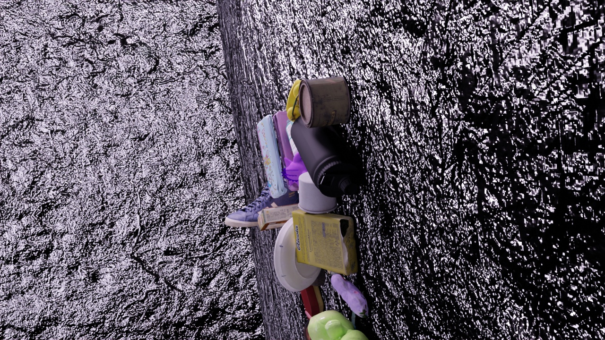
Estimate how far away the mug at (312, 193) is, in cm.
94.0
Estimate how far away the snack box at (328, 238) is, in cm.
92.1
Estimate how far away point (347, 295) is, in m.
0.84
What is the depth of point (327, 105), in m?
0.77
